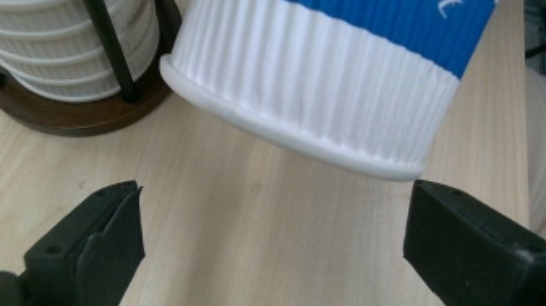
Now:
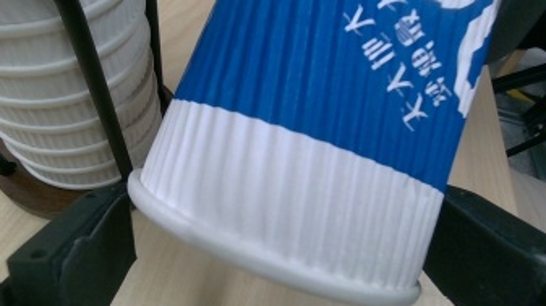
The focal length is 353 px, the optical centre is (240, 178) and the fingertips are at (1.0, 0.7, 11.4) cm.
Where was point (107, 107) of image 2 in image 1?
[100, 8]
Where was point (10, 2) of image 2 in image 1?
out of view
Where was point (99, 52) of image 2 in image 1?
out of view
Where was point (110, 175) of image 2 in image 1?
[109, 86]
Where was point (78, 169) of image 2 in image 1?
[74, 80]
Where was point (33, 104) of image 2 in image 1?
[15, 5]
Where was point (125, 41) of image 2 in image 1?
out of view
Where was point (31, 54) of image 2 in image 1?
out of view
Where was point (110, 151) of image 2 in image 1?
[107, 59]
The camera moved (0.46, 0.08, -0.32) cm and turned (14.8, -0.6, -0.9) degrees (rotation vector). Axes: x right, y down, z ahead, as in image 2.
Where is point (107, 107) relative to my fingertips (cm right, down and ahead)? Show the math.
Same point in image 1: (100, 8)
Lens distortion: small
With the camera's turn undone = (100, 8) rotated by (-14.8, 0.6, 0.9) degrees = (117, 108)
Disparity in x = 117 - 107 = 10 px
Pixels from centre = 117 - 240 = -123 px
Depth = (focal length * move right - pixels from centre * move ahead) / disparity = (353 * 0.46 - (-123) * (-0.32)) / 10 = (162.38 - 39.36) / 10 = 123.02 / 10 = 12.3 cm
Right of the camera = (x - centre x) * depth / focal length = (107 - 240) * 12.3 / 353 = -4.6 cm
Down from the camera = (y - centre y) * depth / focal length = (107 - 178) * 12.3 / 353 = -2.5 cm
Offset = (right, down, depth) - fingertips = (-4.6, -2.5, 12.3) - (1.0, 0.7, 11.4) = (-5.6, -3.2, 0.9) cm
Would closing now pinch that exact spot? no
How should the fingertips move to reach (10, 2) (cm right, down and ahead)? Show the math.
Same point in image 1: out of view, so can't triangulate
Estimated depth ~ 9.6 cm
Right of the camera = (x - centre x) * depth / focal length = (10 - 240) * 9.6 / 353 = -6.3 cm
Down from the camera = (y - centre y) * depth / focal length = (2 - 178) * 9.6 / 353 = -4.8 cm
Offset = (right, down, depth) - fingertips = (-6.3, -4.8, 9.6) - (1.0, 0.7, 11.4) = (-7.3, -5.5, -1.8) cm
Would closing now pinch that exact spot? no
